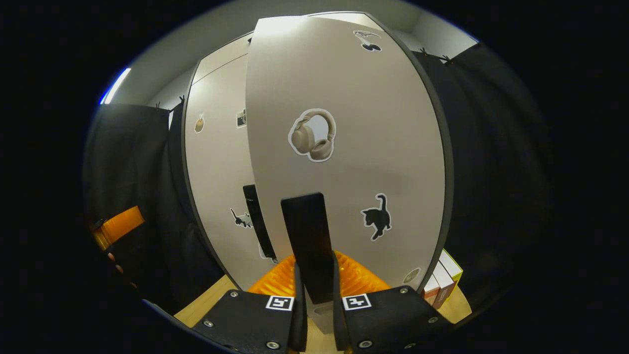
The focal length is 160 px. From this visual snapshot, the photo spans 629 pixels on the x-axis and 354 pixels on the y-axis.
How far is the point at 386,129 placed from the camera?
0.154m

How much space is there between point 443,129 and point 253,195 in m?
0.301

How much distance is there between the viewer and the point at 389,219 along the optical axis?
6.58 inches

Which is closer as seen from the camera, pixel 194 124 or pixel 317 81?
pixel 317 81

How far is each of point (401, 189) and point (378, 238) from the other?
2.80 inches

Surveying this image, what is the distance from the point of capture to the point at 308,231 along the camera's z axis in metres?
0.116

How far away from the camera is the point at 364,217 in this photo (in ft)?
0.532

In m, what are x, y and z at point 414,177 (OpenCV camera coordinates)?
(0.119, 0.000, 0.164)

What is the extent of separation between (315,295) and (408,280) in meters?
0.229

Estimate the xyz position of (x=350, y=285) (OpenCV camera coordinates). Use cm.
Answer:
(2.4, 8.1, 8.0)

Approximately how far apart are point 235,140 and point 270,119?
14.6 centimetres

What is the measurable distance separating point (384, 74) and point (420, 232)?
24.8 cm

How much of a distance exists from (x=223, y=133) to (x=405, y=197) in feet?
1.012

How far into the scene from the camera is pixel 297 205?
0.118 metres

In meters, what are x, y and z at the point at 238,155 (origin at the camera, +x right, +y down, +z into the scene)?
(-0.128, -0.043, 0.247)

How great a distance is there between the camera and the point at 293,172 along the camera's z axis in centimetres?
14.4

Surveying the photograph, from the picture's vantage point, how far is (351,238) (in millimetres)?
163

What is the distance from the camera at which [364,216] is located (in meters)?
0.162

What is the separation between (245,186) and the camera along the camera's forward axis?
0.701 ft

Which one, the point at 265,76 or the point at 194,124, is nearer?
the point at 265,76
